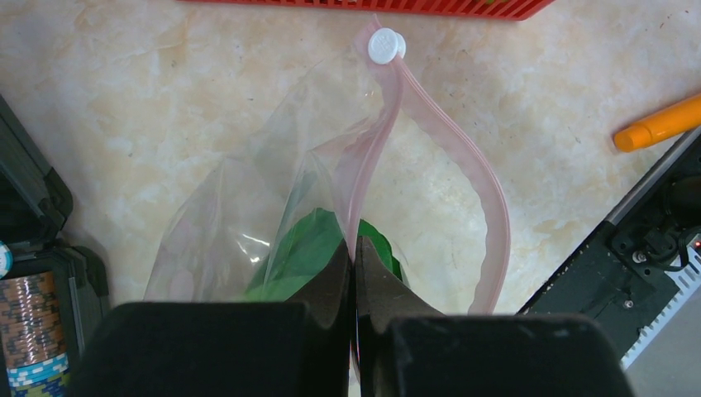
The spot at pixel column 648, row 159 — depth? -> Around 41.2 centimeters.
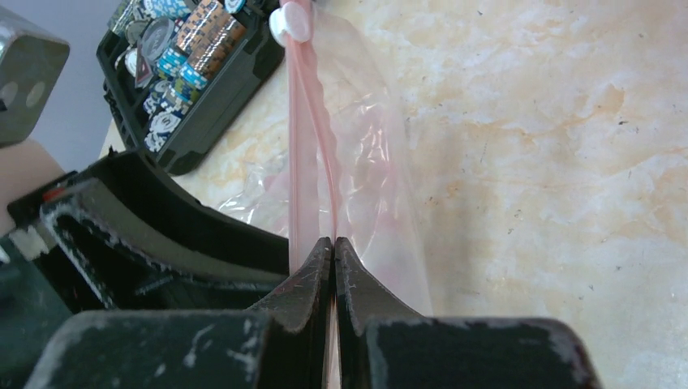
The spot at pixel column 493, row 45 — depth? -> Around 27.6 centimeters.
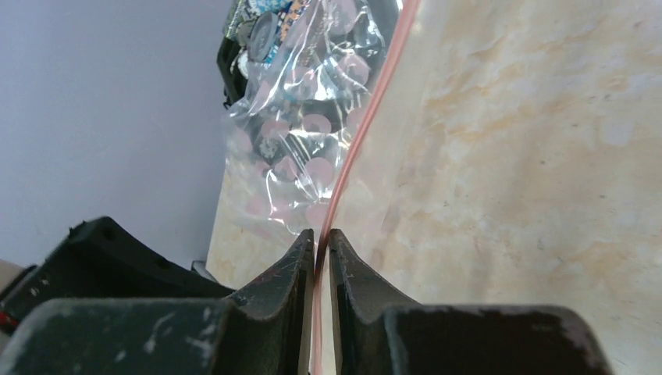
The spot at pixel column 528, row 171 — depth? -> Around 20.8 centimeters.
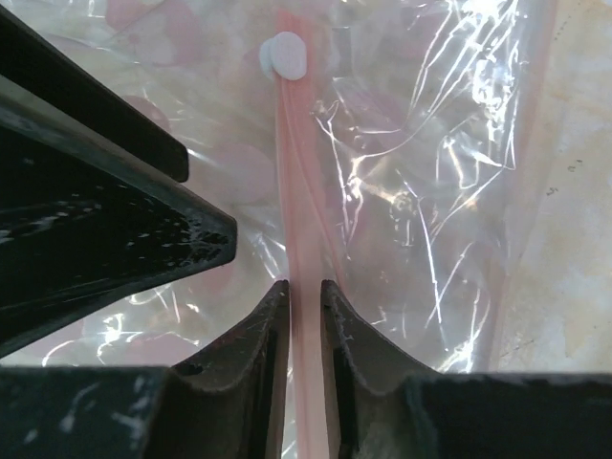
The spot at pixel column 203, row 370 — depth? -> Around 7.3 centimeters.
